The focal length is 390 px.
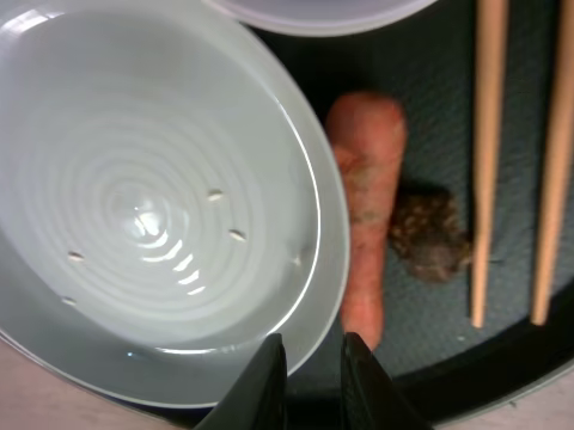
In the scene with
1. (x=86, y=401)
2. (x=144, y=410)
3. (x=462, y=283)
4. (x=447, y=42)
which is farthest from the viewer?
(x=86, y=401)

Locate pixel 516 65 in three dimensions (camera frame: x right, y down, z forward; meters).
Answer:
(0.089, -0.058, 0.143)

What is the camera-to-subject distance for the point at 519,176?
0.161m

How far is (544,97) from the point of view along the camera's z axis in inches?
5.77

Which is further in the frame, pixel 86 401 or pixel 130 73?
pixel 86 401

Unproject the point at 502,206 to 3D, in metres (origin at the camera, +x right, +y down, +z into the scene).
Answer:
(0.097, -0.004, 0.167)

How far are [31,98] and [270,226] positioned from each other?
4.25 inches

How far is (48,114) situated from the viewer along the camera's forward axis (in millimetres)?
163

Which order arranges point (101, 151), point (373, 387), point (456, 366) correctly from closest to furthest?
point (373, 387) → point (101, 151) → point (456, 366)

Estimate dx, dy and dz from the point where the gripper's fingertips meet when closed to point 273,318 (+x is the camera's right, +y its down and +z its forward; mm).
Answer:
(-13, 16, 91)

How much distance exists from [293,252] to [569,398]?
19.1 centimetres

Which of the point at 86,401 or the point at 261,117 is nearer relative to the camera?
the point at 261,117

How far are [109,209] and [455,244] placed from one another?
149mm

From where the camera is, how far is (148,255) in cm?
18.3

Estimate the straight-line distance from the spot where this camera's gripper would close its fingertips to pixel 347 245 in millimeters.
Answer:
65

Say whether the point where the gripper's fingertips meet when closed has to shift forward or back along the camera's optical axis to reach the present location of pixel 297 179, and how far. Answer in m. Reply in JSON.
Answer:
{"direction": "forward", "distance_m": 0.064}

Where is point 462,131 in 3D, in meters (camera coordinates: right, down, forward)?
(0.073, -0.035, 0.156)

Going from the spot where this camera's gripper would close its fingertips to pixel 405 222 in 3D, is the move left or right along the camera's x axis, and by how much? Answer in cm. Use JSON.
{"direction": "right", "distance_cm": 4.4}

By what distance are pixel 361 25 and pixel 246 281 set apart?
0.400ft

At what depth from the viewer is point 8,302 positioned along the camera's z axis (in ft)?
0.631

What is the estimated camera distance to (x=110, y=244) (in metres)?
0.183

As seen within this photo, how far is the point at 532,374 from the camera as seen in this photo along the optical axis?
0.187 meters

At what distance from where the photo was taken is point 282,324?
7.22 inches

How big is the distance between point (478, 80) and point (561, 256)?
0.311 feet

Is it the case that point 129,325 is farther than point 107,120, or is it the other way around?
point 129,325

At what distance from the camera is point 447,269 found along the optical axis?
15.7 cm

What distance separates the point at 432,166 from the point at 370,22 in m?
0.078
